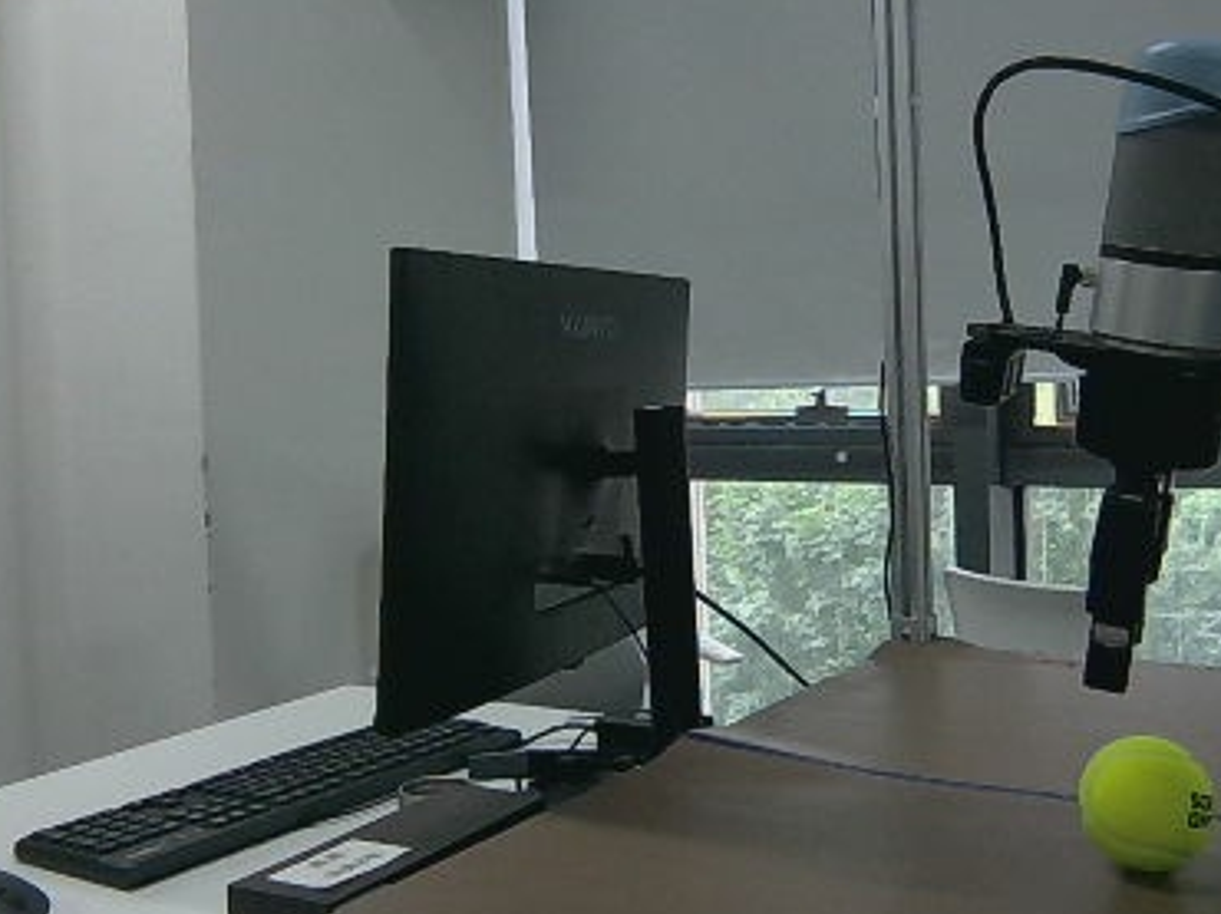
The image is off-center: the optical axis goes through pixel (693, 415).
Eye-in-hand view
**Estimate the offset from the camera to the black monitor in meters, expressed along x forward, y left, z up.**
(1.140, 0.117, 0.028)

**where is the ball relative to the camera? answer as x, y, z in meters, using x forward, y left, z up.**
(0.778, -0.228, -0.190)

